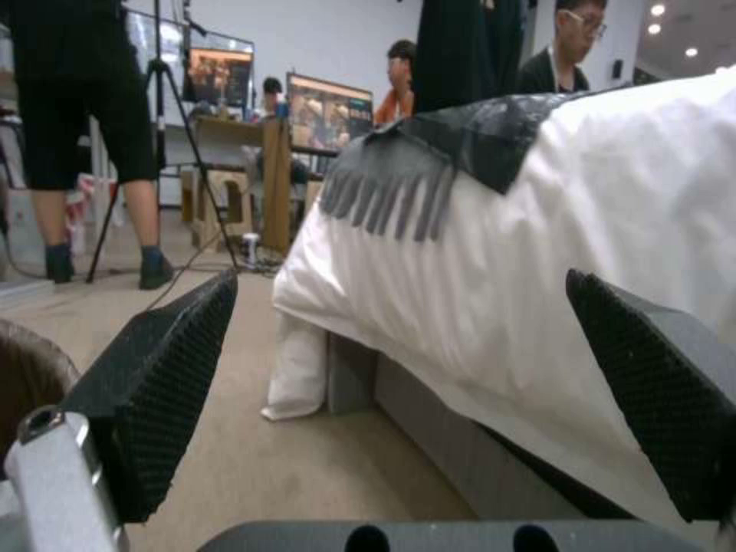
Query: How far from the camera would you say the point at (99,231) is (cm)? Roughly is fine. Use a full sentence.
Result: Seen from the camera, the point at (99,231) lies at a depth of 199 cm.
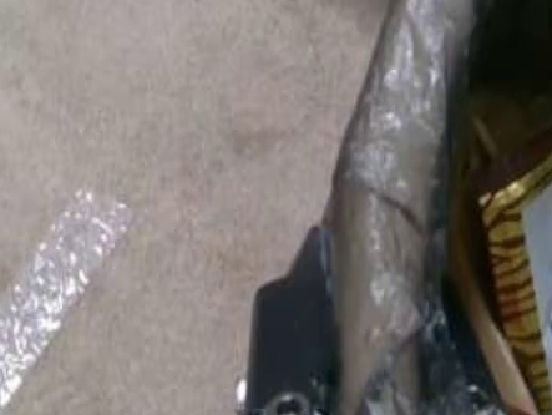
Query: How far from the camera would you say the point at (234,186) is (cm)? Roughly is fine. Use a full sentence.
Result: Seen from the camera, the point at (234,186) lies at a depth of 48 cm.
